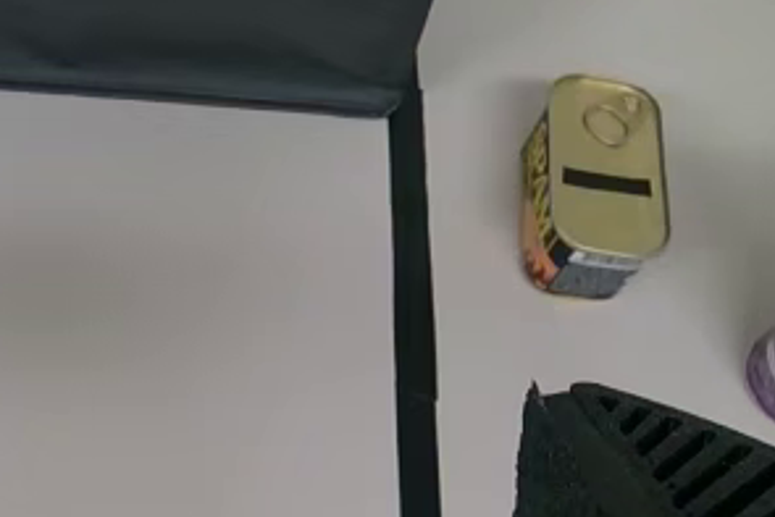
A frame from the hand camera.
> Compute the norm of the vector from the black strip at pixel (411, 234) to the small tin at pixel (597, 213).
It's about 8.9 centimeters.
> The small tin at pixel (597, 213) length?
Around 11.0 centimeters, longest side.
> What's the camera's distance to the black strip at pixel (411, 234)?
Roughly 51.4 centimeters.
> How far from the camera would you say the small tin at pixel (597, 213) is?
About 47.3 centimeters.
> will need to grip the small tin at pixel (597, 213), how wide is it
Just about 6.4 centimeters.
